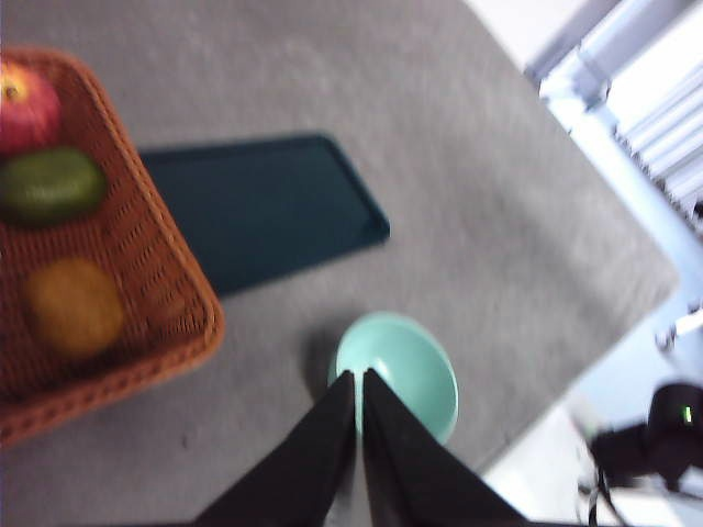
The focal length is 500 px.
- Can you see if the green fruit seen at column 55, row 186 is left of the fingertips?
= yes
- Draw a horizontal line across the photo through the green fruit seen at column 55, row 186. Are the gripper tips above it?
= no
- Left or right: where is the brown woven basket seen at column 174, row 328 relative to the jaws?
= left
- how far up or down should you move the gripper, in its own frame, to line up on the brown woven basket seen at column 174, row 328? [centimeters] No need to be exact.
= 10 down
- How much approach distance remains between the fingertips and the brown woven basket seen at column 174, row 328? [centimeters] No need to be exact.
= 23
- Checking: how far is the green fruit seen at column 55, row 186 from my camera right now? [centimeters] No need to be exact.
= 35
